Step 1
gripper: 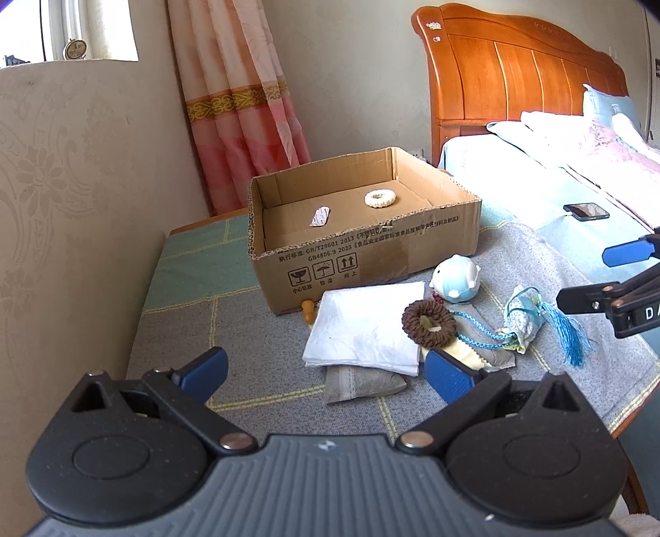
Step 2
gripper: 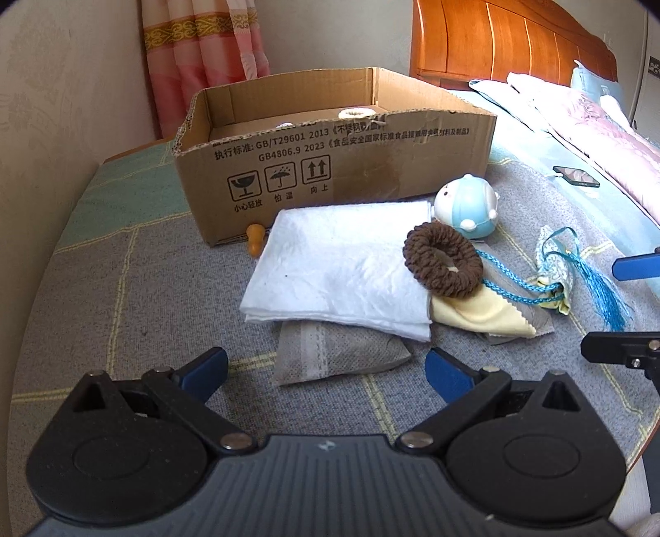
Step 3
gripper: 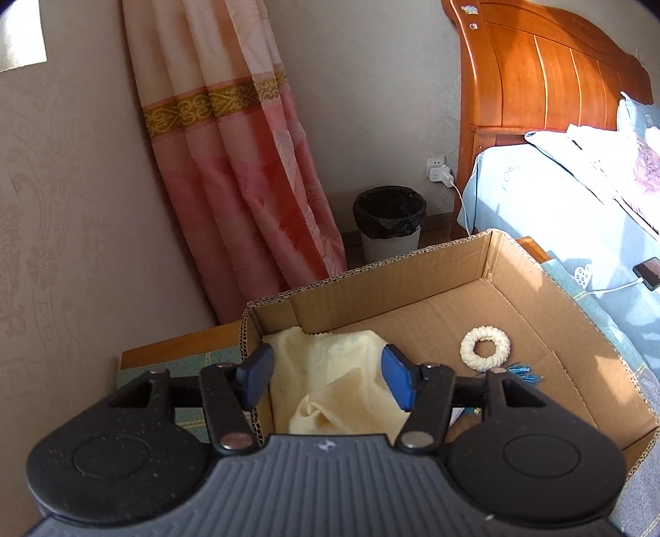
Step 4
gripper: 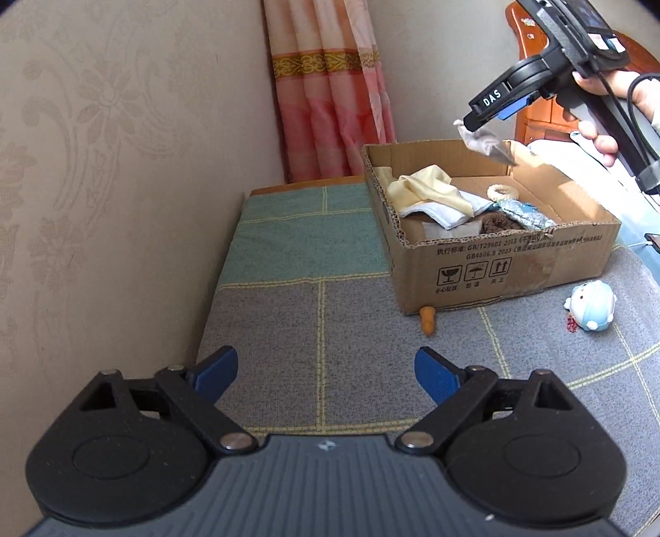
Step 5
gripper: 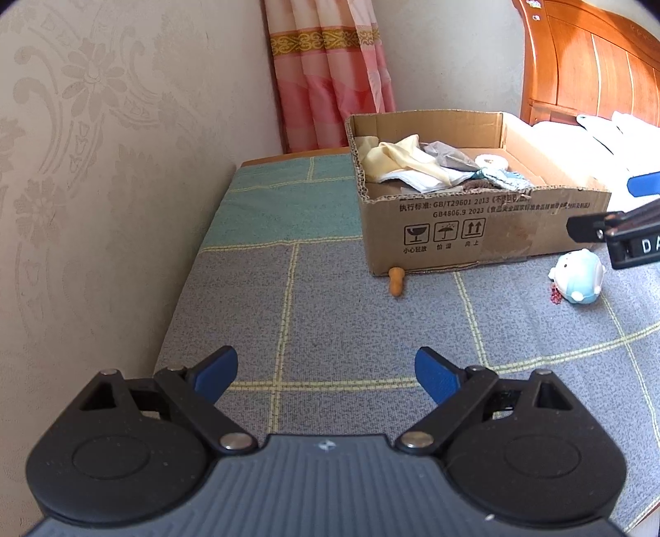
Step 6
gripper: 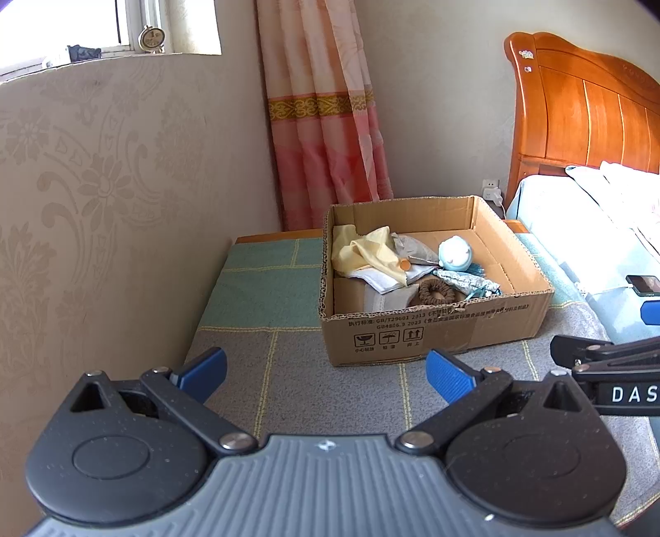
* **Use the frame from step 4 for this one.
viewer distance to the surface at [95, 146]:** 6.0 inches
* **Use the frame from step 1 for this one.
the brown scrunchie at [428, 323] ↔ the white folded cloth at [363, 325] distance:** 2.2 inches
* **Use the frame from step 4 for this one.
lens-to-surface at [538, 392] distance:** 2.8 inches
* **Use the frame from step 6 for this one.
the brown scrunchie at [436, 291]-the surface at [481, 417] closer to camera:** The surface at [481, 417]
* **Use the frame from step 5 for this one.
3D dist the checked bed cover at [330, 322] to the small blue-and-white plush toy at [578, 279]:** 8.2 inches
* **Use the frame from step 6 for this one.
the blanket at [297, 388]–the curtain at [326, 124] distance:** 28.0 inches
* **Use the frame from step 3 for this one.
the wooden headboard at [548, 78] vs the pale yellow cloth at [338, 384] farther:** The wooden headboard
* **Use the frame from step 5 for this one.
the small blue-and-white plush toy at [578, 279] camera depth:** 7.3 inches
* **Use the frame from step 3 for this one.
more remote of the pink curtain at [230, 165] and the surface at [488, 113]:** The surface at [488, 113]
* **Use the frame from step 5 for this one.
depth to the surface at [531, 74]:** 30.3 inches
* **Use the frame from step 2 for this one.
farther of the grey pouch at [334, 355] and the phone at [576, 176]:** The phone
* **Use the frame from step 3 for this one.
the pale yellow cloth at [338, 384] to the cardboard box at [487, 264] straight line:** 8.1 inches
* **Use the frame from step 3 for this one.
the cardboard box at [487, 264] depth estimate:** 11.6 inches
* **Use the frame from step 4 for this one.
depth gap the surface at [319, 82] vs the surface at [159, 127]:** 17.6 inches
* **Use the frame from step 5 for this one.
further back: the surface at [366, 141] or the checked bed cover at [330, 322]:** The surface at [366, 141]
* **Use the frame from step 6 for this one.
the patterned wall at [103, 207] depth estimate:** 9.3 inches
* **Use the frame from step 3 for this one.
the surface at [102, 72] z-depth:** 12.0 inches
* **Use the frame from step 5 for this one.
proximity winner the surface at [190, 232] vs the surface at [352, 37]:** The surface at [190, 232]
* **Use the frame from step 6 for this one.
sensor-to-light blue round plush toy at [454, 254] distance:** 15.8 inches
